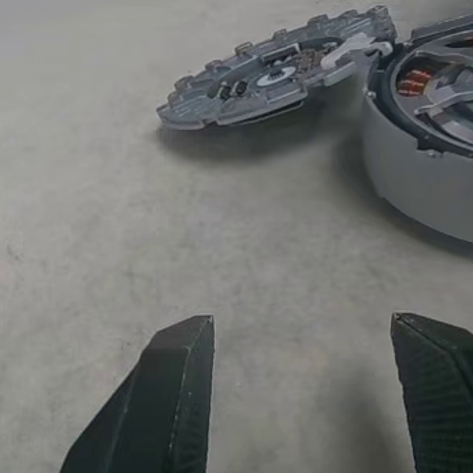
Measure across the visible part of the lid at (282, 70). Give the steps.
Actual size ~ 7.4 cm
Edge pixels: (160, 116), (394, 28)
Size in pixels = sqrt((394 - 160)**2 + (116 - 28)**2) = 250 px
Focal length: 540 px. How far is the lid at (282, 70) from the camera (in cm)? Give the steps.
Distance from the camera = focal length * actual size / size in pixels = 540 * 7.4 / 250 = 16.0 cm
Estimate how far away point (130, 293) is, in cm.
13.1
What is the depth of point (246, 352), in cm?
11.3
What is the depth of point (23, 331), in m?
0.128
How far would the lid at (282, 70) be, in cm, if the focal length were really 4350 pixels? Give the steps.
Distance from the camera = focal length * actual size / size in pixels = 4350 * 7.4 / 250 = 128.8 cm
